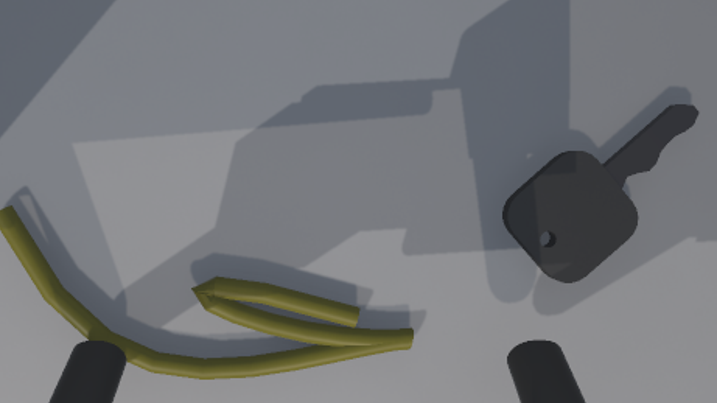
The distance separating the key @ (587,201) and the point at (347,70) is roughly 6.5 centimetres.
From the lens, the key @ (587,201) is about 15.0 centimetres away.
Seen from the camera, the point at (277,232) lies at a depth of 14.5 centimetres.
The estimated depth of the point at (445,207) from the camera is 15.0 centimetres.
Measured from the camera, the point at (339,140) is 14.6 centimetres away.
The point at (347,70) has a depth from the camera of 14.5 centimetres.
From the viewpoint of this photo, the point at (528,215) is 14.8 centimetres away.
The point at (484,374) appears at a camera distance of 15.4 centimetres.
